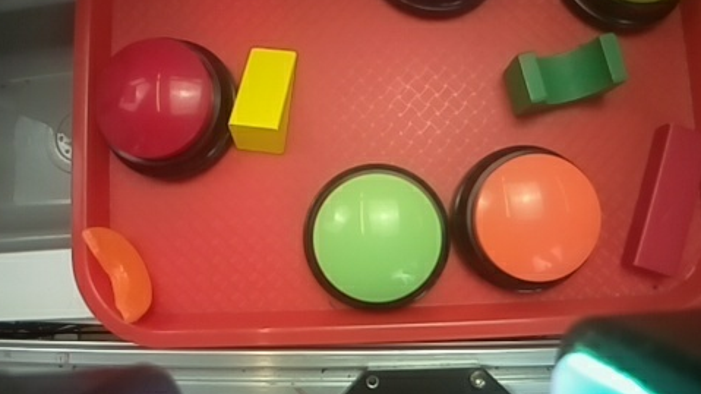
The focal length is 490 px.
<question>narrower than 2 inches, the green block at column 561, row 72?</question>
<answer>yes</answer>
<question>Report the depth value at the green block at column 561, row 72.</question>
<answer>The scene depth at the green block at column 561, row 72 is 11.4 inches.</answer>
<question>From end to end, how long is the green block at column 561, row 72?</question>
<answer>The span of the green block at column 561, row 72 along its longest direction is 2.7 inches.</answer>
